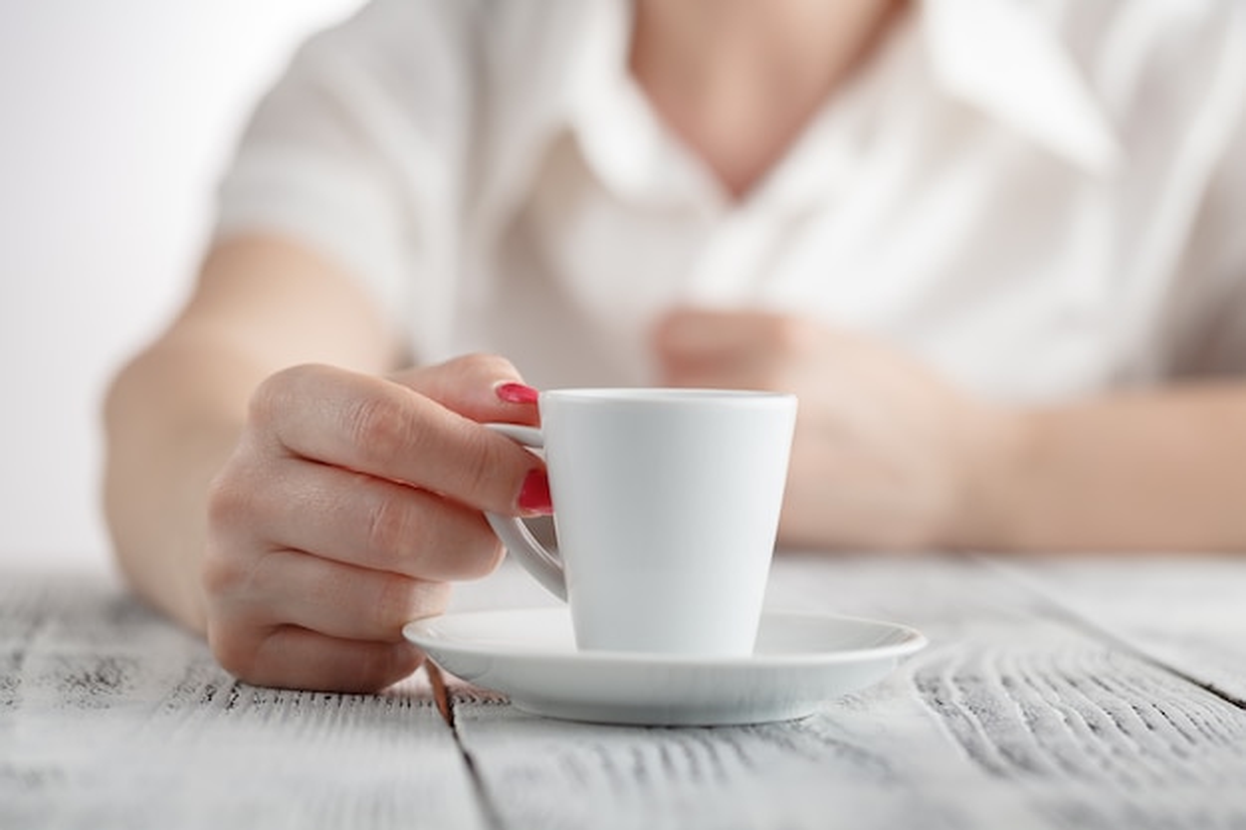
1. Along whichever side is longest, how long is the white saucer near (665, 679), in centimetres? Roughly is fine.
12 cm.
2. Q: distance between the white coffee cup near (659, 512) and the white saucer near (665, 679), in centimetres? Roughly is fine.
5 cm.
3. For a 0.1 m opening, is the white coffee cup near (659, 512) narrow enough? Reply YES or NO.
YES.
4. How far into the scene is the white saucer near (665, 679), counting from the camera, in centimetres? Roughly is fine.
58 cm.
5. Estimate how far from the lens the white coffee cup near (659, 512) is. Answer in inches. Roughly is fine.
24 in.
